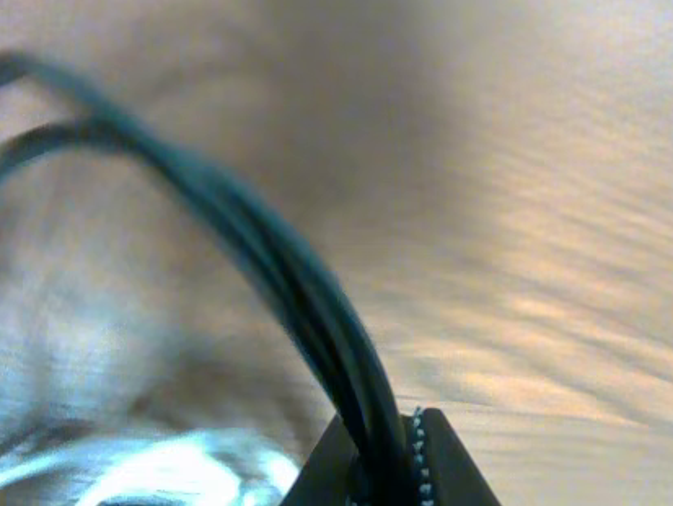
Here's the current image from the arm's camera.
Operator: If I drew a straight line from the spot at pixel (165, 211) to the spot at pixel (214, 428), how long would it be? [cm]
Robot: I get 7 cm.
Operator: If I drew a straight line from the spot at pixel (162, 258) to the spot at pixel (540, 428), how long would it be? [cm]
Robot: I get 15 cm.
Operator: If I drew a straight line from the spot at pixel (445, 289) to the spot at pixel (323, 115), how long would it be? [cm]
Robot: I get 7 cm.
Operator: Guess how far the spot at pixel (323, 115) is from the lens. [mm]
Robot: I'd say 171 mm.
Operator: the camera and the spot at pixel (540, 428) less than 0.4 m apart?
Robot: Yes
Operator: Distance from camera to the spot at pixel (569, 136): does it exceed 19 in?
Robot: No
